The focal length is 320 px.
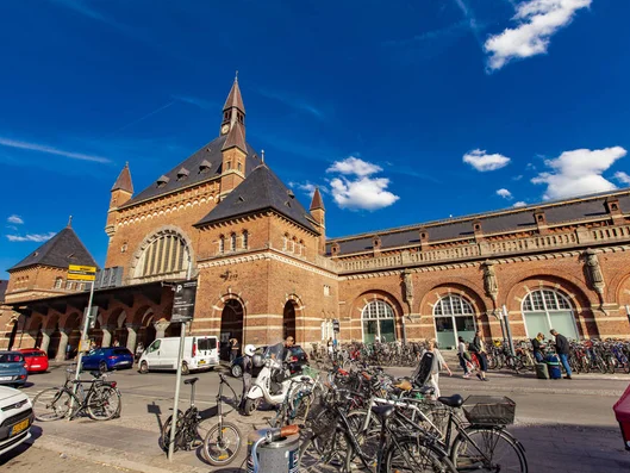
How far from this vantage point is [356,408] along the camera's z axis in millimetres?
5250

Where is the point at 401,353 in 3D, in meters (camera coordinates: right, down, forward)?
(4.64, 6.25, 17.13)

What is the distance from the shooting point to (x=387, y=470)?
368 centimetres

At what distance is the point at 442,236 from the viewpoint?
24129mm

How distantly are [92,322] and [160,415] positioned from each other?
396 centimetres

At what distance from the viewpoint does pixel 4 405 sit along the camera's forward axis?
526 centimetres

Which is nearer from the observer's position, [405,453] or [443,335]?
[405,453]

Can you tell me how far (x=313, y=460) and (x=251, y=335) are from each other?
1294 cm

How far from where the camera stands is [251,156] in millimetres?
30817

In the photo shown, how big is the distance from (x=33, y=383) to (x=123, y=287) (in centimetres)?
783

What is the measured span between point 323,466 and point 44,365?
2175cm

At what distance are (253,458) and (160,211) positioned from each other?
28.2 metres

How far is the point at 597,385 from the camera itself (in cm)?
1012

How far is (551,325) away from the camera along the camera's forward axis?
17.7m

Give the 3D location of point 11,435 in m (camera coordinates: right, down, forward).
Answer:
(-4.86, 3.19, 5.21)

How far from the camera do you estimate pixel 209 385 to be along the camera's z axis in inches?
482

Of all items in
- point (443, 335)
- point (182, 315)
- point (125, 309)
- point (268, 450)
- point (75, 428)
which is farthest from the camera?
point (125, 309)

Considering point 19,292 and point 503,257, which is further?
point 19,292

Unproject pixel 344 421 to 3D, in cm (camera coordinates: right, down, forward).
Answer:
(39, 243, 423)

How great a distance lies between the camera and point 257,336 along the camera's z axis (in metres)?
16.9

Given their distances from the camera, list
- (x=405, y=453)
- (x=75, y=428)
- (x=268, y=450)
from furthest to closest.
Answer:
(x=75, y=428), (x=405, y=453), (x=268, y=450)

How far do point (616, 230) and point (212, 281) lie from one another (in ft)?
74.6

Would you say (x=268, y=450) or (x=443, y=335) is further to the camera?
(x=443, y=335)
